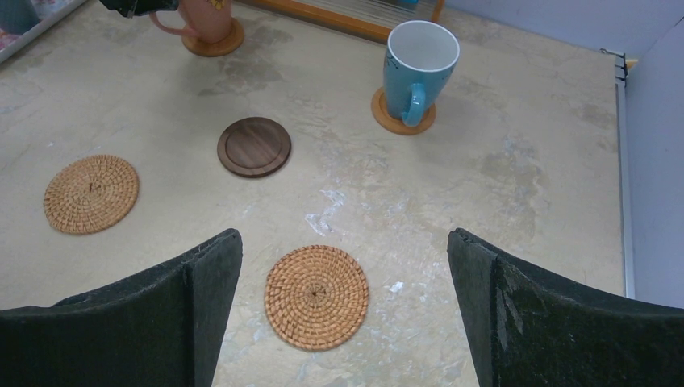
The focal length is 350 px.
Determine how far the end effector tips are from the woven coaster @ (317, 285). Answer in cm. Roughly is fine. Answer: approx. 23cm
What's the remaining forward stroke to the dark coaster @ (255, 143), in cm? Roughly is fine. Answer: approx. 25cm
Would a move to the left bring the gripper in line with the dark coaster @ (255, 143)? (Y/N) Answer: Y
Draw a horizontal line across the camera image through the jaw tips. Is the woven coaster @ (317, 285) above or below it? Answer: below
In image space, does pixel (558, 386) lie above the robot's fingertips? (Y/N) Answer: N
